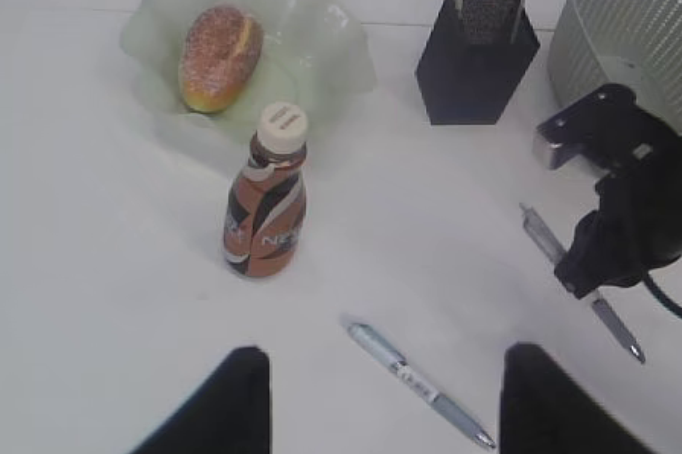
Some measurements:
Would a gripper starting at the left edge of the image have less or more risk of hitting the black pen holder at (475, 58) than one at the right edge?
Less.
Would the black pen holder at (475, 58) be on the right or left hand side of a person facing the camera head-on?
Left.
